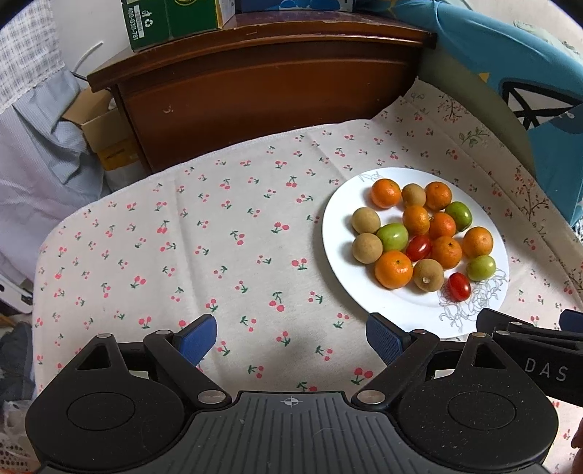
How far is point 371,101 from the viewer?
1.229ft

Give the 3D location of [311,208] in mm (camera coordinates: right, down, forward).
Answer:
(20, -46, 287)

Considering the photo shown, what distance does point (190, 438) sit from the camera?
4.5 centimetres

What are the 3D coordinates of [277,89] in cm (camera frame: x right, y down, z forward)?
(-2.1, -22.8, 33.5)

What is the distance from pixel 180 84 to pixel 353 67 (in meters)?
0.244

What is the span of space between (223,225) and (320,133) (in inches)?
7.77

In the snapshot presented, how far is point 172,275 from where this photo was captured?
9.57 inches

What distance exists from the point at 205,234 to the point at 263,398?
0.230 m

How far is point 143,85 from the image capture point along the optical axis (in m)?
0.271

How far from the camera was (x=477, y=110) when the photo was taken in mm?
260

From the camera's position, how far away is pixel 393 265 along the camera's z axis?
21.2 centimetres

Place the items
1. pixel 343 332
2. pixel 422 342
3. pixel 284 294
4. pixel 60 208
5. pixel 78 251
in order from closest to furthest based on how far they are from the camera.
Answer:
pixel 422 342
pixel 343 332
pixel 284 294
pixel 78 251
pixel 60 208

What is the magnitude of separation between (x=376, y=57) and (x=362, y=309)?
352 millimetres

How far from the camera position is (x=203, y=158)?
0.336m

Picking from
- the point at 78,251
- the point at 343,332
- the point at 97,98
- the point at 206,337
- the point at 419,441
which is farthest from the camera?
the point at 97,98

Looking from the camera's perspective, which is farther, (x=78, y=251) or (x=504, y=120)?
(x=78, y=251)

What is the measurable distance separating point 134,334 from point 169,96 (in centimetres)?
30.0

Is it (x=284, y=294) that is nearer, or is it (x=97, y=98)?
(x=284, y=294)

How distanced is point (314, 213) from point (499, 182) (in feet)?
0.786

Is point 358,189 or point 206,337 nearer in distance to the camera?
point 206,337

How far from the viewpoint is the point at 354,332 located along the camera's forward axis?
8.32 inches

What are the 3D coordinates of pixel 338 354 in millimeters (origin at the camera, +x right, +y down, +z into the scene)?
(37, 80, 201)

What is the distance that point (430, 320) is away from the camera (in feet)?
0.657
